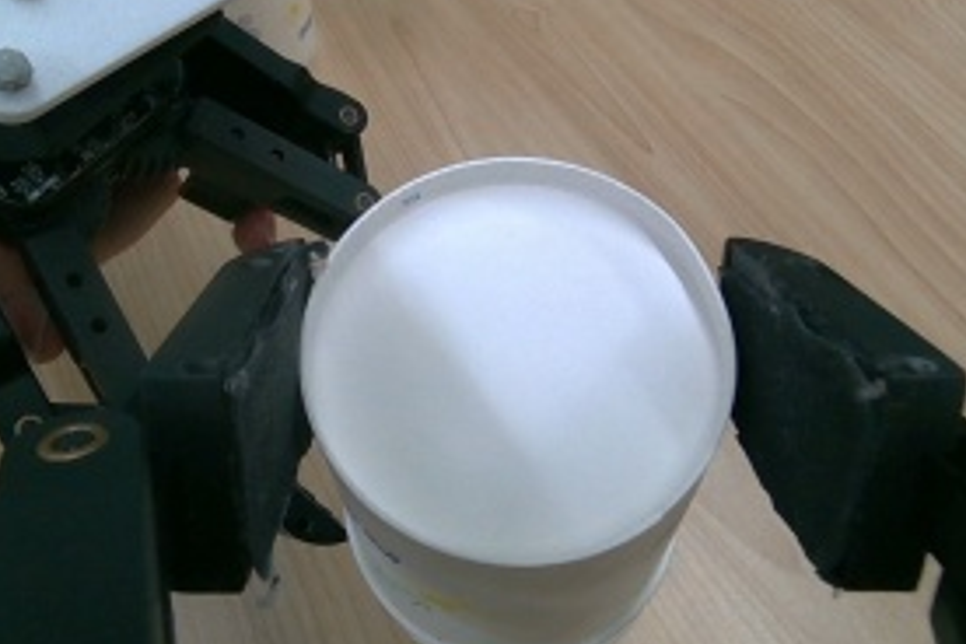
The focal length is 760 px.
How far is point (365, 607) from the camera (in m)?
0.256
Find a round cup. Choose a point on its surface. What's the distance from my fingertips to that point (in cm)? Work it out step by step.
Where the fingertips would meet: at (513, 299), depth: about 11.2 cm
Round cup: at (519, 334), depth: about 9.1 cm
Ahead = object depth - fingertip depth = 9.1 - 11.2 = -2.1 cm
Right of the fingertips: about -0.1 cm
Down from the fingertips: about 0.3 cm
Distance = sqrt(ahead^2 + right^2 + down^2) = sqrt((-2.1)^2 + (-0.1)^2 + 0.3^2) = 2.1 cm
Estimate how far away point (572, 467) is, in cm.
8.3
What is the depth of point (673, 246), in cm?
9.4
